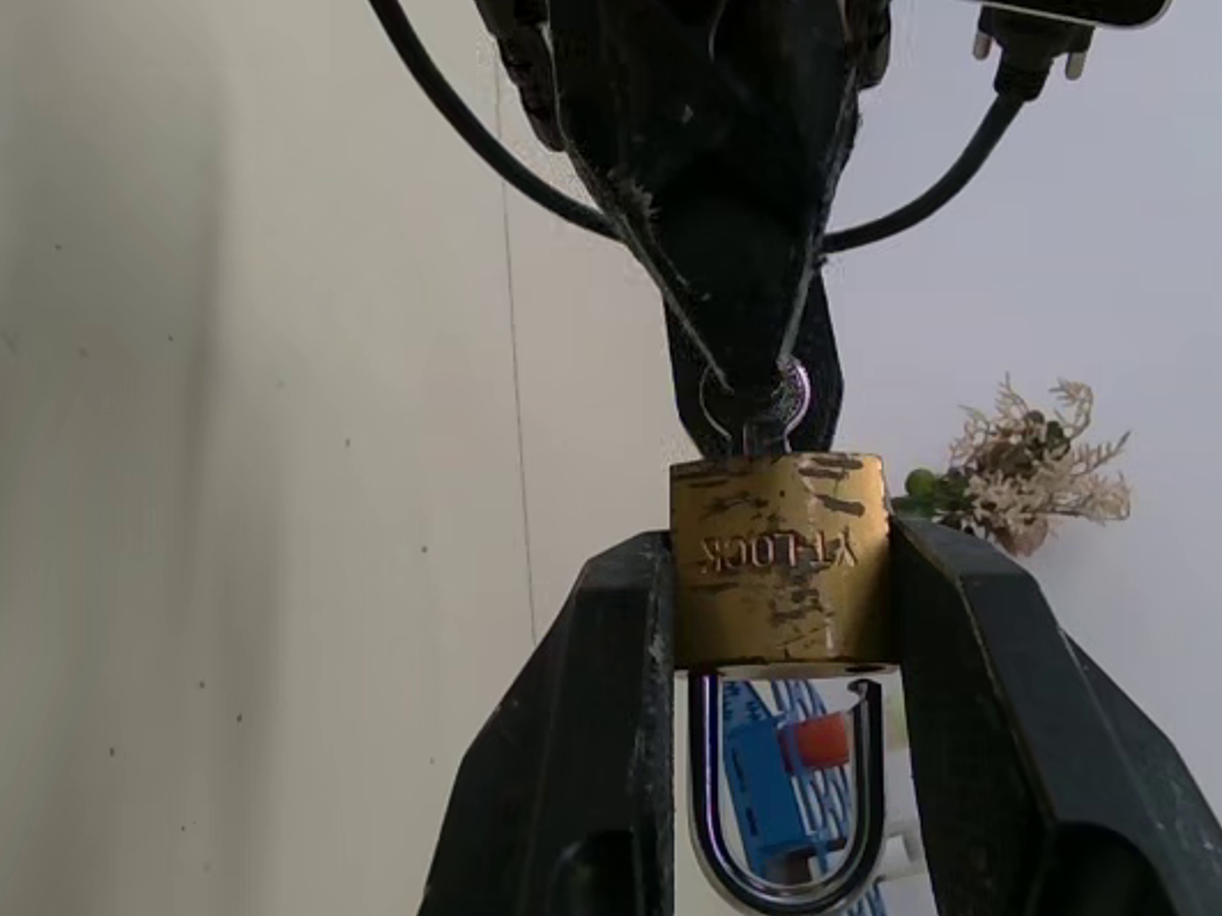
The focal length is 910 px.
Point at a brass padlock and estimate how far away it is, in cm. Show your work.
Pixel: (776, 558)
Endpoints: (675, 564), (889, 560)
Size in the image = sqrt((889 - 675)**2 + (564 - 560)**2) = 214 px
Physical size ~ 2.2 cm
Distance = focal length * physical size / size in the image = 910 * 2.2 / 214 = 9.4 cm
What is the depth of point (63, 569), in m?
0.186
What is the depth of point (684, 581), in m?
0.094
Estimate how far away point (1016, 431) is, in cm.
72.8
